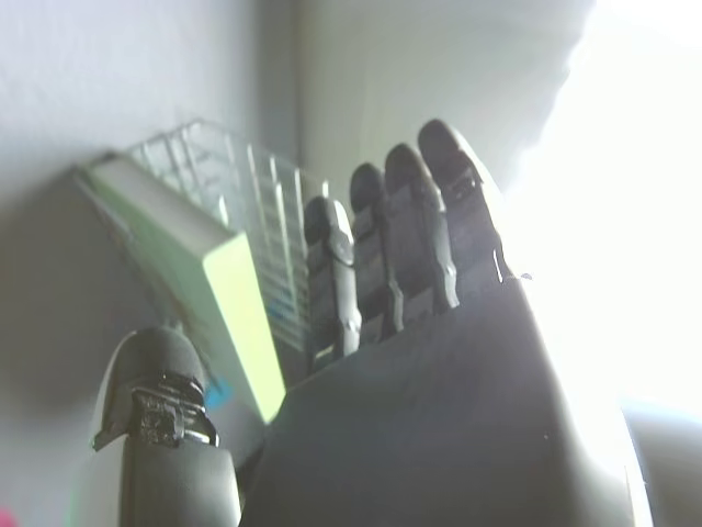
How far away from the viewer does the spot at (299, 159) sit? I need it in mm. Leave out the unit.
483
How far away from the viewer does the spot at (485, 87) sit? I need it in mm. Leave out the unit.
353
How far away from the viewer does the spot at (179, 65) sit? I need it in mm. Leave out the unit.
302
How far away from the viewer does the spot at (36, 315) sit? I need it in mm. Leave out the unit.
294
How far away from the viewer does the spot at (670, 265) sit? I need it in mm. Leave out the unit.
410
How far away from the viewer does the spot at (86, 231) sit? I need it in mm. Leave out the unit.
299
